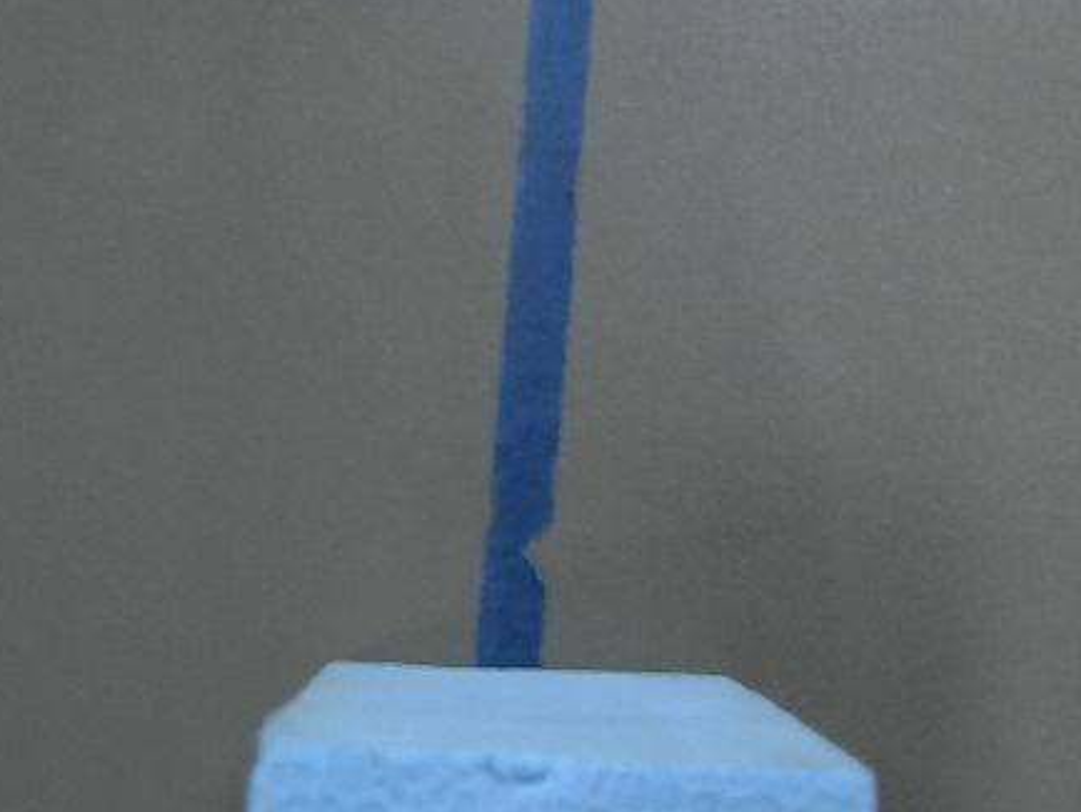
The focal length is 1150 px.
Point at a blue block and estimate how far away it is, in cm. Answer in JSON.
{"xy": [428, 803], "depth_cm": 10.5}
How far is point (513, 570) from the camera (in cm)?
17.0
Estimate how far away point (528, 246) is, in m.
0.177
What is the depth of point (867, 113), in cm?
17.9
